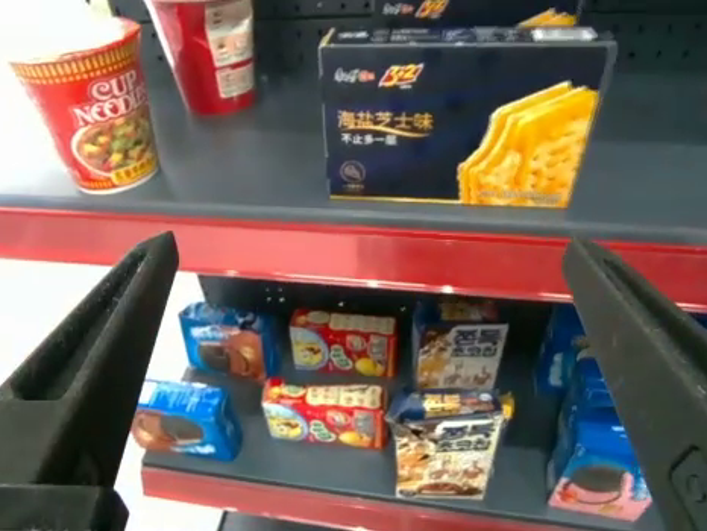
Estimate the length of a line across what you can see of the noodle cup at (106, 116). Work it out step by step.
Physical span ≈ 10.4 cm
Edge pixels: (74, 45), (138, 184)
Span in the image = sqrt((138 - 74)^2 + (184 - 45)^2) = 153 px
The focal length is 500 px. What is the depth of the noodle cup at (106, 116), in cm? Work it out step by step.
Depth = focal length * physical span / span in the image = 500 * 10.4 / 153 = 34.0 cm
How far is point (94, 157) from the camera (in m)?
0.357
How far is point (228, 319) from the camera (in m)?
0.696
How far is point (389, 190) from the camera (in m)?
0.344
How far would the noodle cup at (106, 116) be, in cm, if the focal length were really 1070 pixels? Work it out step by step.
Depth = focal length * physical span / span in the image = 1070 * 10.4 / 153 = 72.7 cm
